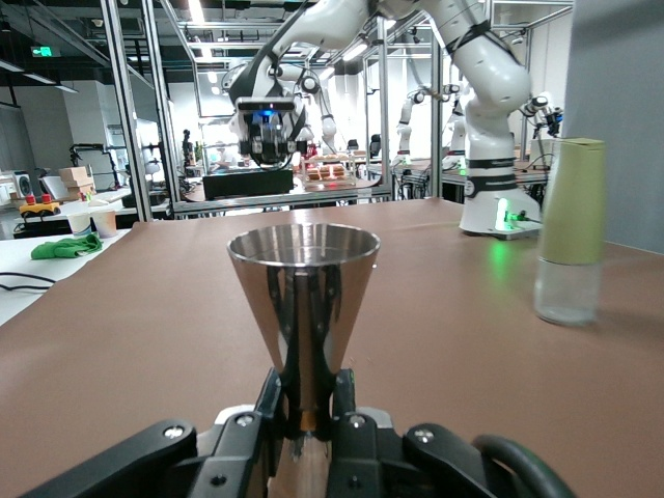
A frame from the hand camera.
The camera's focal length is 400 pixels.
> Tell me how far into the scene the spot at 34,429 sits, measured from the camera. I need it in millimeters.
Roughly 379 millimeters.
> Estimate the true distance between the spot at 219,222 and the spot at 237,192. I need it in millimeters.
I get 784 millimeters.
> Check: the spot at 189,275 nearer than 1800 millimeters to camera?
Yes.
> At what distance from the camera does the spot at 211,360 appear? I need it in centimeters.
The camera is 48.9 centimeters from the spot at 211,360.
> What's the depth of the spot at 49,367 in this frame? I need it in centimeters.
The camera is 49.0 centimeters from the spot at 49,367.
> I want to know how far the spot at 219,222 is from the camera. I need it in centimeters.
Approximately 141.5 centimeters.
